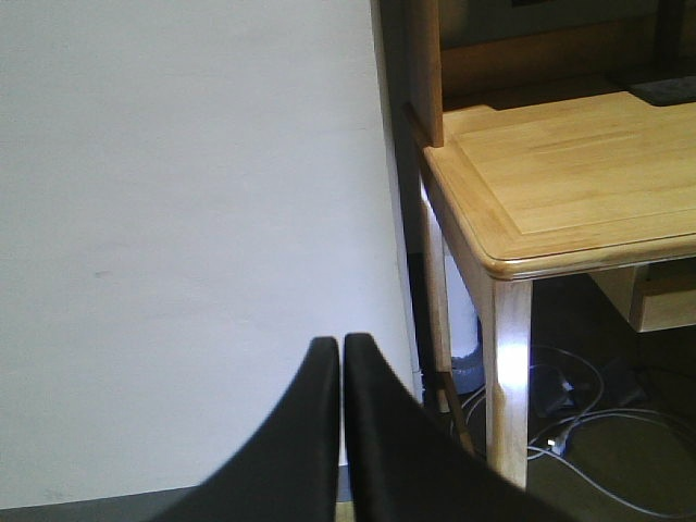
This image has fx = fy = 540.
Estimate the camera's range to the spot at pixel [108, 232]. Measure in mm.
776 mm
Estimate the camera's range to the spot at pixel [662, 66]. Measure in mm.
862 mm
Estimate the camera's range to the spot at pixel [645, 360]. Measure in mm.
1351 mm
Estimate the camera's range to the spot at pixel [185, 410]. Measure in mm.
949 mm
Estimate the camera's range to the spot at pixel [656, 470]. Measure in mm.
1107 mm
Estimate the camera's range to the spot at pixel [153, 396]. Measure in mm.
928 mm
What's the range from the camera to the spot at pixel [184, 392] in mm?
929 mm
